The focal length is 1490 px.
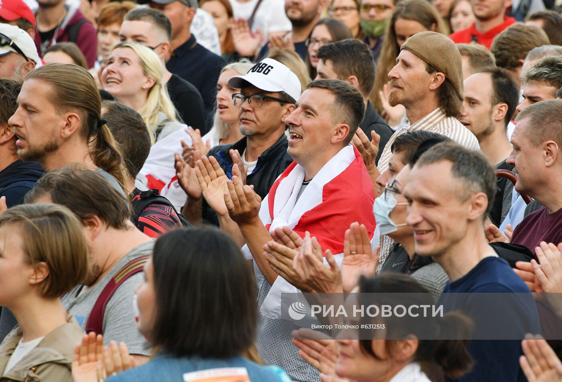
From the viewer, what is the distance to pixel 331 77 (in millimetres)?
12773

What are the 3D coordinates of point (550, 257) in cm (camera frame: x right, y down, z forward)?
(122, 30, 673)

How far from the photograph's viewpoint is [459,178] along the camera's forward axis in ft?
19.5

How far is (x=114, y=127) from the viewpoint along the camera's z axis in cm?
962

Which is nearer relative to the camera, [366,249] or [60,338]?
[60,338]

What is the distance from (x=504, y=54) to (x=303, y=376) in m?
6.48

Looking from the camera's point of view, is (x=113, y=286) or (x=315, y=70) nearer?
(x=113, y=286)

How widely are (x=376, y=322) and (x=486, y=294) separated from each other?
18.7 inches

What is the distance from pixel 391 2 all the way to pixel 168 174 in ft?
18.8

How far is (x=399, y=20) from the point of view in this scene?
593 inches

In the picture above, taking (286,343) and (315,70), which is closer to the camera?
(286,343)

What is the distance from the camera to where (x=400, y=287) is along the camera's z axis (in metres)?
5.54

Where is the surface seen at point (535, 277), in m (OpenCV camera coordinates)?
(1.15, 0.39, 6.71)

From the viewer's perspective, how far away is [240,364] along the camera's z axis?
4574 millimetres

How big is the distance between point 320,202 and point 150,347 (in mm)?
3934

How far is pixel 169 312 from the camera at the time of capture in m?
4.53

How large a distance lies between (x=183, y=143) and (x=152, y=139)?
2.34 ft

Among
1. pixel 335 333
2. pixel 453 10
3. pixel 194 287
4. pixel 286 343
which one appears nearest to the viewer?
pixel 194 287

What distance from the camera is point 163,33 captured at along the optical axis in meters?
15.6

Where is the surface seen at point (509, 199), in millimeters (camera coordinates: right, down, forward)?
(1601, 61, 10445)

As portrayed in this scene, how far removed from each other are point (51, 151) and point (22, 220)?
9.21 feet

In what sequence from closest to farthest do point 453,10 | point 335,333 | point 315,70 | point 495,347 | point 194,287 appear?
point 194,287
point 495,347
point 335,333
point 315,70
point 453,10

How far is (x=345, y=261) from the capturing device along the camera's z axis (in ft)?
23.7
